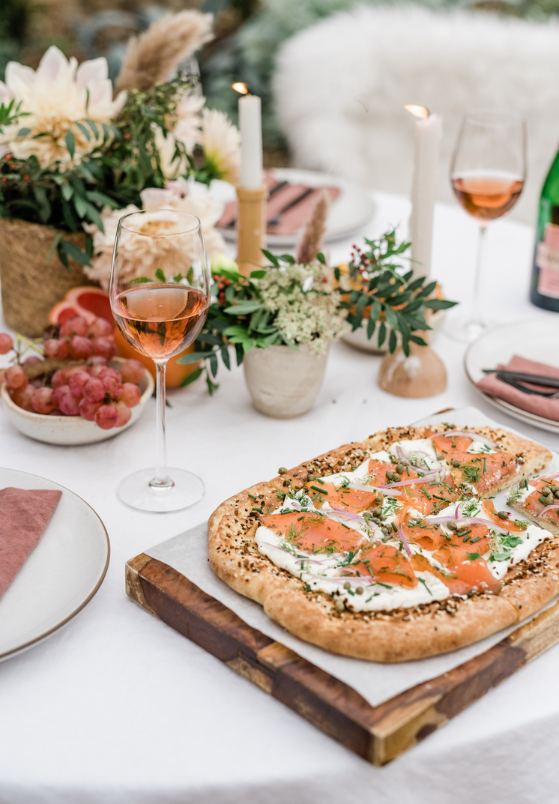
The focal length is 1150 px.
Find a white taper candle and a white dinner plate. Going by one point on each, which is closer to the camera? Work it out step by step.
White taper candle: at (424, 190), depth ≈ 106.6 cm
White dinner plate: at (339, 209), depth ≈ 148.5 cm
Comparison: 106.6 < 148.5
Closer: white taper candle
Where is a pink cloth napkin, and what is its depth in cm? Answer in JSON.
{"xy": [279, 204], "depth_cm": 146.3}
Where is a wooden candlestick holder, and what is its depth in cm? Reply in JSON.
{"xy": [251, 228], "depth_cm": 116.3}
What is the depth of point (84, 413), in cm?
98.2
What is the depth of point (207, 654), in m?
0.814
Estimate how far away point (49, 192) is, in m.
1.122
